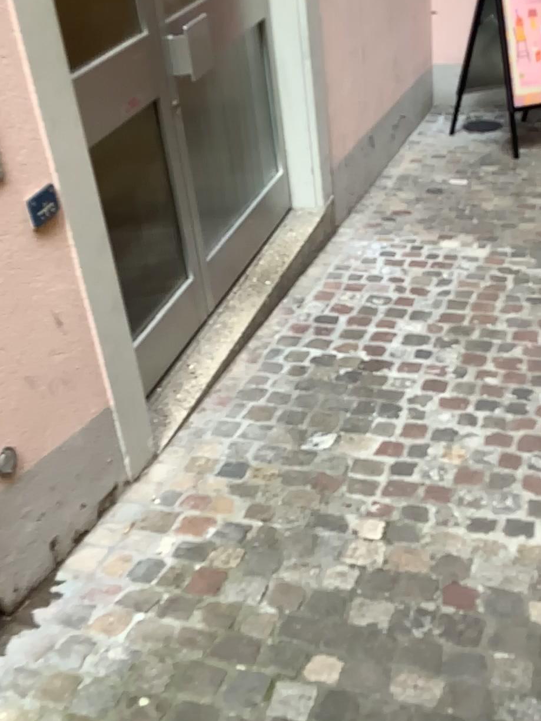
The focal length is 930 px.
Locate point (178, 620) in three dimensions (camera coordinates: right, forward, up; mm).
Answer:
(-214, 2225, -607)

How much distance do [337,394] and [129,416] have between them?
0.79 meters

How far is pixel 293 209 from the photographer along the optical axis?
169 inches

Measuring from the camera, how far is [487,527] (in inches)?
97.4

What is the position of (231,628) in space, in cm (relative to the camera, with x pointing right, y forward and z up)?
(-9, 219, -62)

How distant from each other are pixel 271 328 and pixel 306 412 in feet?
2.18

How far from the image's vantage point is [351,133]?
4808 mm

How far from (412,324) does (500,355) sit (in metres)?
0.41

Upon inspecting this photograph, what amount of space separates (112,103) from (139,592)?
1373 mm

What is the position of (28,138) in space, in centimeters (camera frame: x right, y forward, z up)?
(-56, 215, 51)

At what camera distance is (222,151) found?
146 inches

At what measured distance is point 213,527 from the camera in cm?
257

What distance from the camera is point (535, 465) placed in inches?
107

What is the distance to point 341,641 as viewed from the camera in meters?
2.12

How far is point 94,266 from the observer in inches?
96.4

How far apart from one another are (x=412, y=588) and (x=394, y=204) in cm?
291

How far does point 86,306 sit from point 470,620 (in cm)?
123

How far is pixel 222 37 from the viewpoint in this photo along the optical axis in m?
3.44
